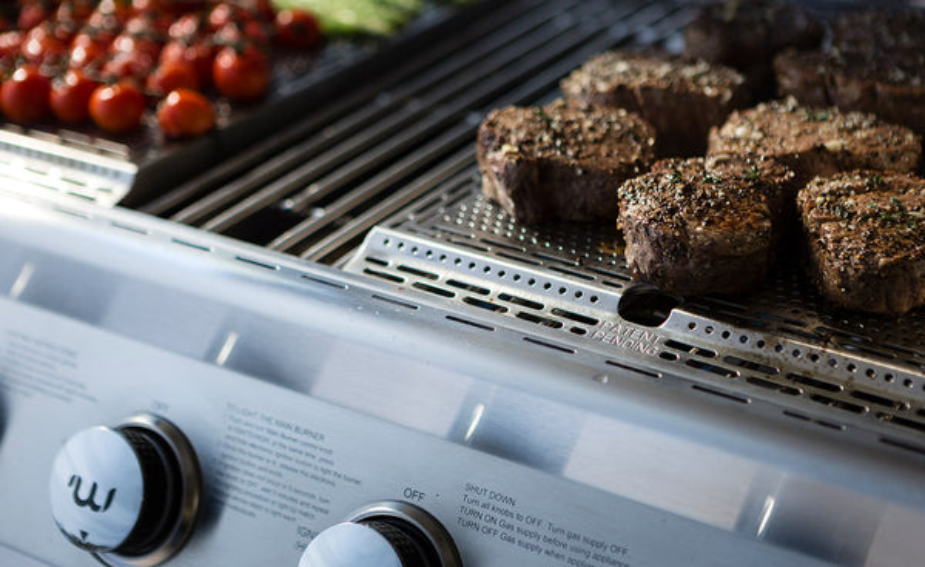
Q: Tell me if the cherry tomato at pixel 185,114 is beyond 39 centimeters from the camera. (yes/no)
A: yes
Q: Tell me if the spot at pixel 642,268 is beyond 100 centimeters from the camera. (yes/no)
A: no
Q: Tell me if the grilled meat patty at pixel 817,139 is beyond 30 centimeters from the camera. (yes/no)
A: yes
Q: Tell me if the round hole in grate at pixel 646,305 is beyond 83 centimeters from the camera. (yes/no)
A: no
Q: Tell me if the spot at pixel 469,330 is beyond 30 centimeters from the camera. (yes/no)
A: yes
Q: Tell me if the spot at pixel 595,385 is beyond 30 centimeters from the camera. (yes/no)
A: yes
